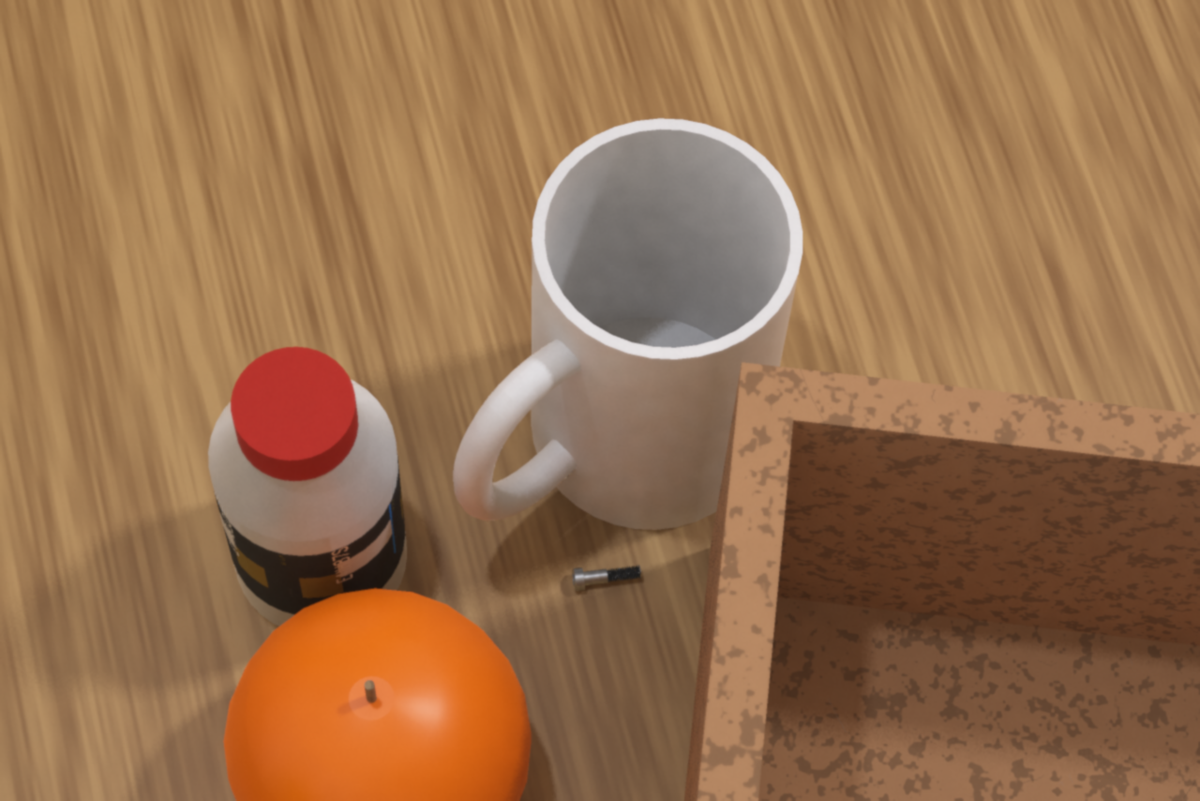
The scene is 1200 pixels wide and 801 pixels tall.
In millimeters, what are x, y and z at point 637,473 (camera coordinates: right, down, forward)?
(10, 19, 728)

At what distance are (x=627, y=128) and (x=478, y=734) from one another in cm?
15.4

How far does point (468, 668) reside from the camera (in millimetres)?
678

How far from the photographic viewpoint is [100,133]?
810 millimetres

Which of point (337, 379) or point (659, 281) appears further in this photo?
point (659, 281)

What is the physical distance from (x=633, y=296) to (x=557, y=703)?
0.12 metres

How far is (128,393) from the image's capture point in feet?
2.55

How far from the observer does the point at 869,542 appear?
710 millimetres

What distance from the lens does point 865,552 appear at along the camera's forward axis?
71.6 cm

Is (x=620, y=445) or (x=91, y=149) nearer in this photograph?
(x=620, y=445)

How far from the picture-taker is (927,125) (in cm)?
81.8

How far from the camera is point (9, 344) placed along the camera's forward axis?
2.564 feet

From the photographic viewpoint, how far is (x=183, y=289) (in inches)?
31.10

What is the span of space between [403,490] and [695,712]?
0.11 m

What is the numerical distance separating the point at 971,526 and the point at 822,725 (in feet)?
0.26

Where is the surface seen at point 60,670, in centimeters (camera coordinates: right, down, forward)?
(-14.5, 7.2, 74.2)

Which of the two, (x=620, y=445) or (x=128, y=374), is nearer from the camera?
(x=620, y=445)
